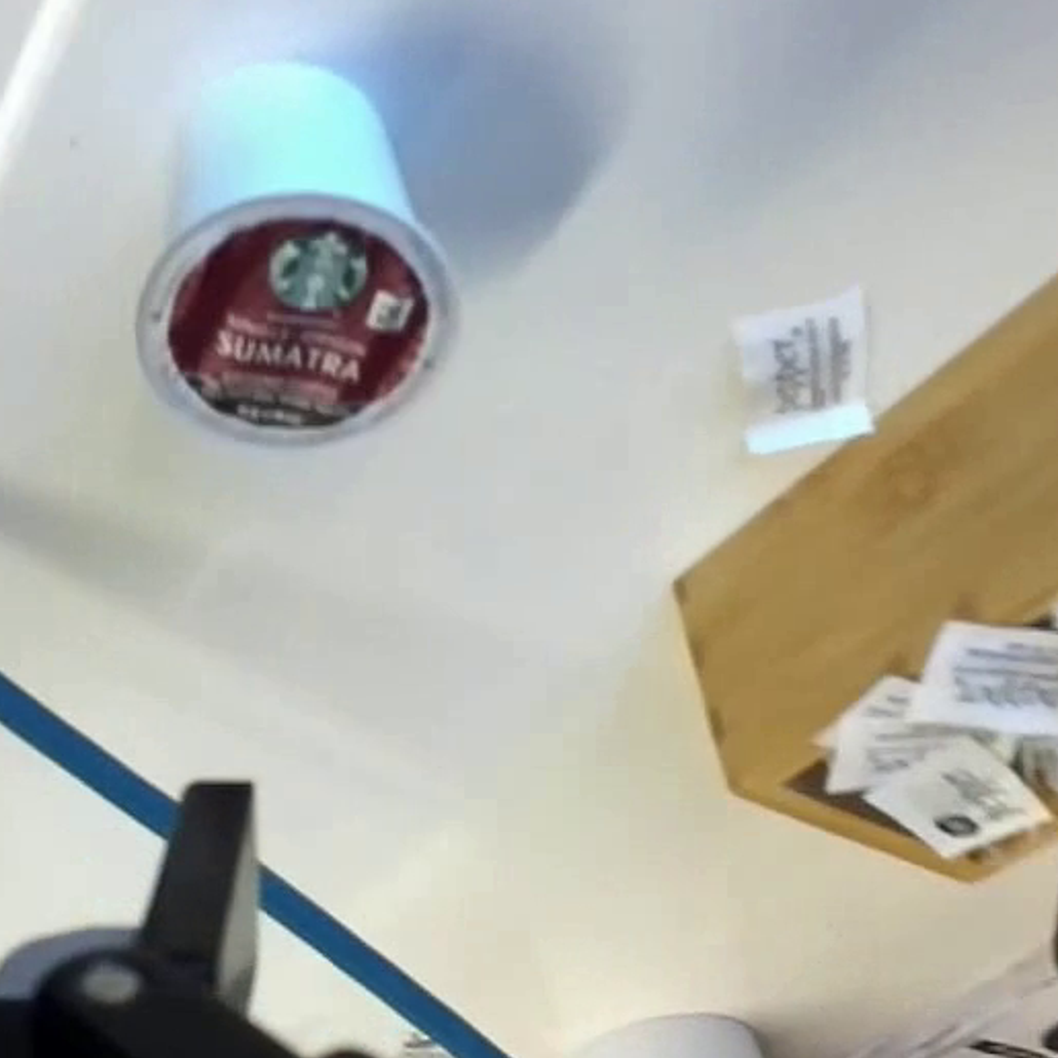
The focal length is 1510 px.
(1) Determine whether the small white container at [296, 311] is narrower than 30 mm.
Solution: No
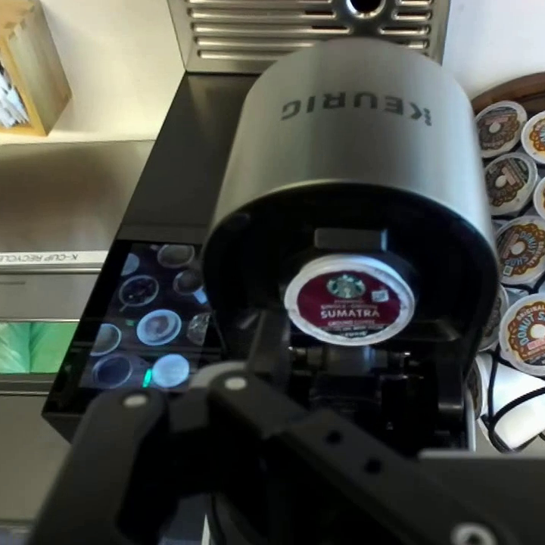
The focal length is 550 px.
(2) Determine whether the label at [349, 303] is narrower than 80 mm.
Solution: Yes
